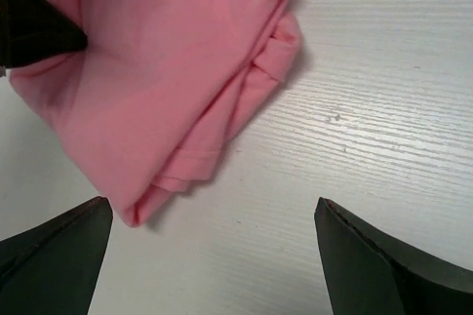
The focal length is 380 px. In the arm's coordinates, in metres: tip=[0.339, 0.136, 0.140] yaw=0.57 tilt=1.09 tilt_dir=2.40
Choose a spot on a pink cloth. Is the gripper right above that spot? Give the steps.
Pink cloth: pixel (192, 30)
Where the gripper would land: (298, 214)
Error right in the picture ~ -0.071 m
Error up in the picture ~ 0.136 m
Picture right, in the arm's axes = (cos(yaw), sin(yaw)) = (cos(0.57), sin(0.57)) = (0.842, 0.540)
Picture up, in the arm's axes = (-sin(yaw), cos(yaw)) = (-0.540, 0.842)
Move = error right * picture right + error up * picture up = -0.071 * (0.842, 0.540) + 0.136 * (-0.540, 0.842) = (-0.133, 0.076) m
Goal = tip + move = (0.339, 0.136) + (-0.133, 0.076) = (0.206, 0.212) m
Distance to move = sqrt((-0.133)**2 + 0.076**2) = 0.153 m
Lined up (within 0.02 m)? 0.153 >= 0.02, so no
